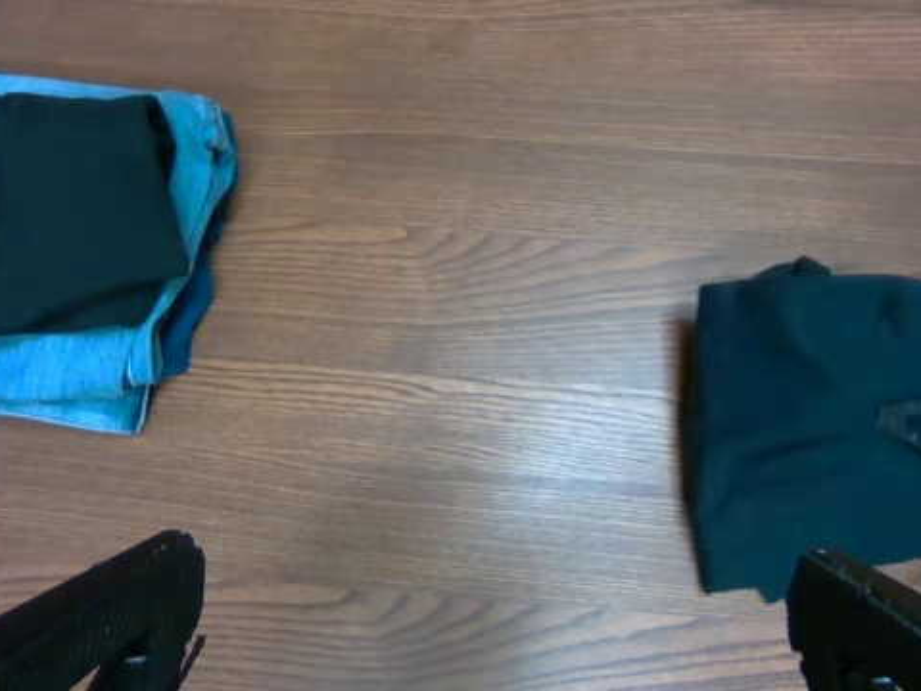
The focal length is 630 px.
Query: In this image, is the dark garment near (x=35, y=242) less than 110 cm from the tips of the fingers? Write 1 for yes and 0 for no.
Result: 1
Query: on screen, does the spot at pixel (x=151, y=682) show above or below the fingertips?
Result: below
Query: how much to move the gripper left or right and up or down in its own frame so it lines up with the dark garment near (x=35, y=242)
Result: left: 29.8 cm and down: 4.2 cm
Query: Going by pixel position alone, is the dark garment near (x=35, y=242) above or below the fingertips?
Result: above
